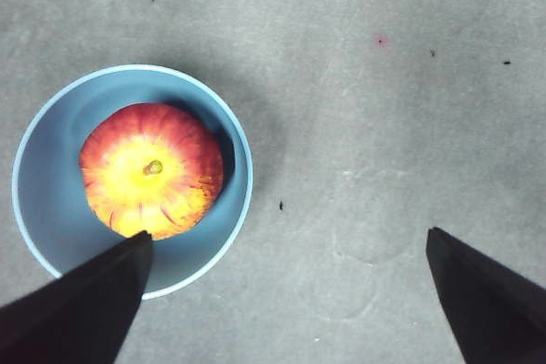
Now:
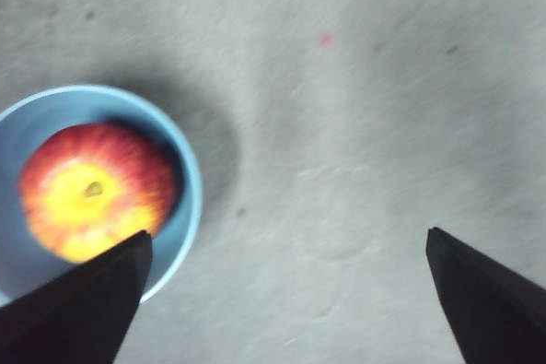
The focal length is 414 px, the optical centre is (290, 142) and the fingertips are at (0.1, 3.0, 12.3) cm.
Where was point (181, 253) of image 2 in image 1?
[231, 239]
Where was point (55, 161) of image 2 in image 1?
[120, 136]
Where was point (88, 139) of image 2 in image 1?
[153, 118]
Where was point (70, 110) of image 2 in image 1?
[133, 88]
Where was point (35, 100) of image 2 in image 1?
[99, 76]
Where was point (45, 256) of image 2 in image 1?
[101, 229]
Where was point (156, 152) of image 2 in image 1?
[211, 137]
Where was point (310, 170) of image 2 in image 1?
[354, 170]
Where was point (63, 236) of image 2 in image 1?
[120, 210]
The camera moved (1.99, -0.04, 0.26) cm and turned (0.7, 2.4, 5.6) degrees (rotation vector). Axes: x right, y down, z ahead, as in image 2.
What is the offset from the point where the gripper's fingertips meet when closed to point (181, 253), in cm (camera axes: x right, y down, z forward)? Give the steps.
Same point in image 1: (231, 239)
Lens distortion: small
Corrected for the turn = (231, 239) rotated by (-0.7, -2.4, -5.6) degrees = (223, 251)
Parallax in x = 223 − 181 = 42 px
Pixels from centre = 223 − 290 = -67 px
Depth = (focal length × move right − pixels from centre × move ahead) ÷ parallax = (414 × 1.99 − (-67) × 0.26) ÷ 42 = (823.86 − (-17.42)) ÷ 42 = 841.28 ÷ 42 = 20.0 cm
Right of the camera = (x − centre x) × depth ÷ focal length = (181 − 290) × 20.0 ÷ 414 = -5.3 cm
Down from the camera = (y − centre y) × depth ÷ focal length = (253 − 142) × 20.0 ÷ 414 = 5.4 cm
From the fingertips = (right, down, depth) − fingertips = (-5.3, 5.4, 20.0) − (0.1, 3.0, 12.3) = (-5.4, 2.4, 7.7) cm
Between the fingers? no
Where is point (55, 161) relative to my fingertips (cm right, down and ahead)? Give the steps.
Same point in image 1: (120, 136)
Lens distortion: small
Corrected for the turn = (120, 136) rotated by (-0.7, -2.4, -5.6) degrees = (100, 159)
Parallax in x = 100 − 55 = 45 px
Pixels from centre = 100 − 290 = -190 px
Depth = (focal length × move right − pixels from centre × move ahead) ÷ parallax = (414 × 1.99 − (-190) × 0.26) ÷ 45 = (823.86 − (-49.4)) ÷ 45 = 873.26 ÷ 45 = 19.4 cm
Right of the camera = (x − centre x) × depth ÷ focal length = (55 − 290) × 19.4 ÷ 414 = -11.0 cm
Down from the camera = (y − centre y) × depth ÷ focal length = (161 − 142) × 19.4 ÷ 414 = 0.9 cm
From the fingertips = (right, down, depth) − fingertips = (-11.0, 0.9, 19.4) − (0.1, 3.0, 12.3) = (-11.1, -2.1, 7.1) cm
Between the fingers? no
